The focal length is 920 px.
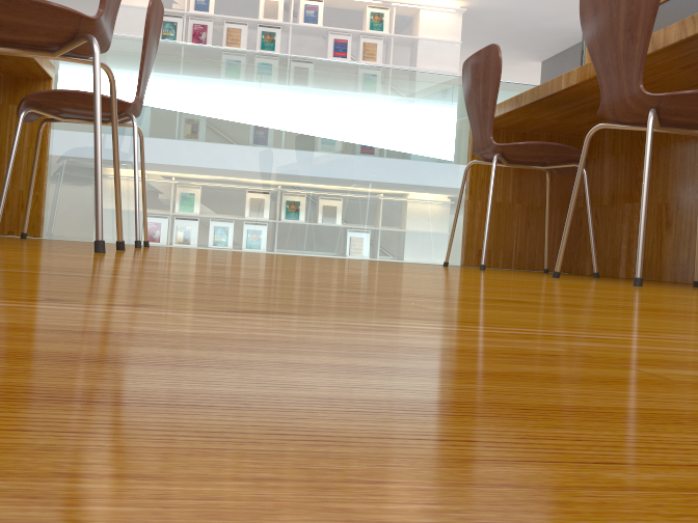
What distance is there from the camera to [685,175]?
289cm

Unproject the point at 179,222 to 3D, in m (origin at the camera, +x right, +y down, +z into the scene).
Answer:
(-0.63, -0.15, 3.44)

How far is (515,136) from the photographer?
3.68m

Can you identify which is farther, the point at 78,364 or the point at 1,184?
the point at 1,184

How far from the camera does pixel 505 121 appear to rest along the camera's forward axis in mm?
3459

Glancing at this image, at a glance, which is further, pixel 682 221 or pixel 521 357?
pixel 682 221

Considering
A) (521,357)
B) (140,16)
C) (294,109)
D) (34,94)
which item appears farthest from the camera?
(140,16)

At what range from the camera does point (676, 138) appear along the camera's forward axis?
2951mm

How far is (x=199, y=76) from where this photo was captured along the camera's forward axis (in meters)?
3.44

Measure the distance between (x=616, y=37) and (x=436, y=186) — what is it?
177 centimetres

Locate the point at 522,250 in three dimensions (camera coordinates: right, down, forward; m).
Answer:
(0.70, -0.04, 3.69)

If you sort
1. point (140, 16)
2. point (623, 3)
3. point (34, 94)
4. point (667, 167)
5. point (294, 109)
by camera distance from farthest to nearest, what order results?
1. point (140, 16)
2. point (294, 109)
3. point (667, 167)
4. point (34, 94)
5. point (623, 3)

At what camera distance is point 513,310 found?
0.57 metres

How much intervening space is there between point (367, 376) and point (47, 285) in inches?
12.7

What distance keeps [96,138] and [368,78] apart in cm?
223

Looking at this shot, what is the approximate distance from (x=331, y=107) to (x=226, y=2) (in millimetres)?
8598

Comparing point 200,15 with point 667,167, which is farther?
point 200,15

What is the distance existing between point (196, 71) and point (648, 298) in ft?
8.81

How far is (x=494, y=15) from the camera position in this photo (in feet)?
33.2

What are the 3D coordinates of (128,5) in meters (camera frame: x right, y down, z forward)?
(-2.22, -2.58, 9.22)

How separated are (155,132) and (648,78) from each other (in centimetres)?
179

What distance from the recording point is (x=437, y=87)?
3671 mm

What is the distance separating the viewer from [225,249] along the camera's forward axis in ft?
11.4
